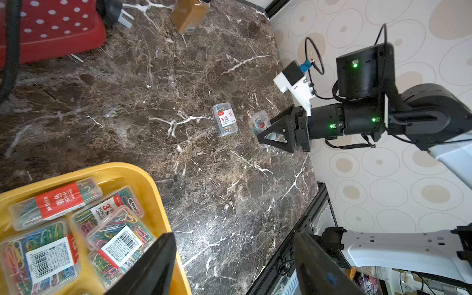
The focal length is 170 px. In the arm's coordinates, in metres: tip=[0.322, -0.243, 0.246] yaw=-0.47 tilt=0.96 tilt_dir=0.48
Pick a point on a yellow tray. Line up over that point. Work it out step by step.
Yellow tray: pixel (140, 181)
Going straight down, the gripper lands at: (145, 212)
Error right in the picture ≈ -0.016 m
Error up in the picture ≈ 0.041 m
Picture right, in the arm's axes = (cos(yaw), sin(yaw)) = (cos(-0.47), sin(-0.47)) = (0.892, -0.453)
Picture up, in the arm's axes = (-sin(yaw), cos(yaw)) = (0.453, 0.892)
Move = error right × picture right + error up × picture up = -0.016 × (0.892, -0.453) + 0.041 × (0.453, 0.892) = (0.004, 0.044) m
Goal = tip + move = (0.322, -0.243) + (0.004, 0.044) = (0.326, -0.199) m
Length of the move = √(0.004² + 0.044²) = 0.044 m
Lined up before the move (within 0.02 m)? 0.044 ≥ 0.02, so no
